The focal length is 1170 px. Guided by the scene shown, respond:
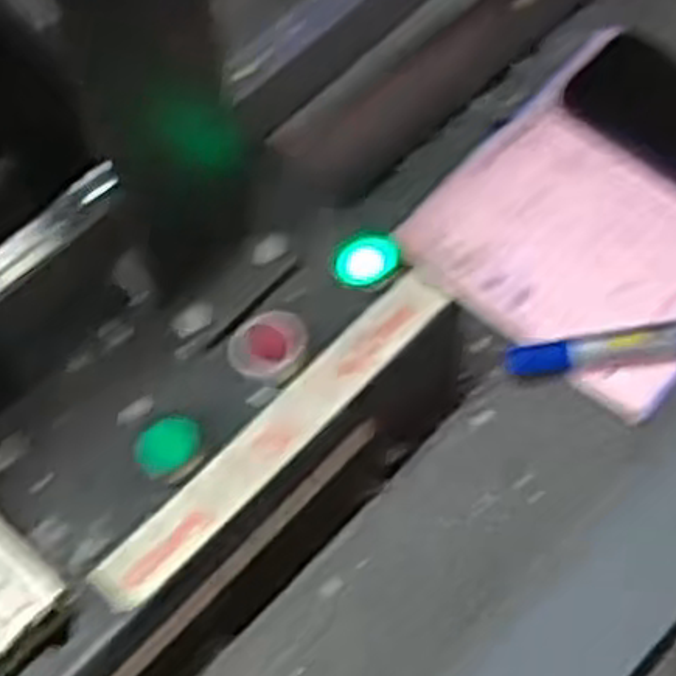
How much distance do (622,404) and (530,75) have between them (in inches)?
8.27

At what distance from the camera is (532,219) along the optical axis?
2.060 ft

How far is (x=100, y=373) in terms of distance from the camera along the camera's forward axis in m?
0.504

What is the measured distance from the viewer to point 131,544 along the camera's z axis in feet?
1.535

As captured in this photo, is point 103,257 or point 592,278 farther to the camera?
point 592,278

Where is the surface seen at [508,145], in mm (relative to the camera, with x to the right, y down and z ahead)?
(94, -106, 643)

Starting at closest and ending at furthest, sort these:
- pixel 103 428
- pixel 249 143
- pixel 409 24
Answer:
1. pixel 103 428
2. pixel 249 143
3. pixel 409 24

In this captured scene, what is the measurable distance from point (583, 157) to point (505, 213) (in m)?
0.056

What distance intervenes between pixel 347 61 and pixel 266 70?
0.055 m

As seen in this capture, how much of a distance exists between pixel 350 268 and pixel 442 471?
115 millimetres

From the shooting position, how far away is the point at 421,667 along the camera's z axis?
0.526 metres

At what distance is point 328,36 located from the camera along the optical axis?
0.558 metres

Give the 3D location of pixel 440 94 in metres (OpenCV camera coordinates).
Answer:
(0.057, -0.134, 0.645)

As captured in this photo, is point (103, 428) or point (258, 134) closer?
point (103, 428)

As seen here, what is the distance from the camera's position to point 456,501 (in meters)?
0.562

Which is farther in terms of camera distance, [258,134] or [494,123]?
[494,123]

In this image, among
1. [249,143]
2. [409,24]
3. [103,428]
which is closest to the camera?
[103,428]

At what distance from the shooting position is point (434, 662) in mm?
527

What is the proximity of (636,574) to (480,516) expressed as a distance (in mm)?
76

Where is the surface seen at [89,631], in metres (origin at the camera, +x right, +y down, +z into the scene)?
(-0.098, 0.116, 0.462)

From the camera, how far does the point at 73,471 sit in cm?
48.8

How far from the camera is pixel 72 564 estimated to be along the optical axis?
470mm

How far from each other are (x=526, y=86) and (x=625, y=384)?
193 millimetres
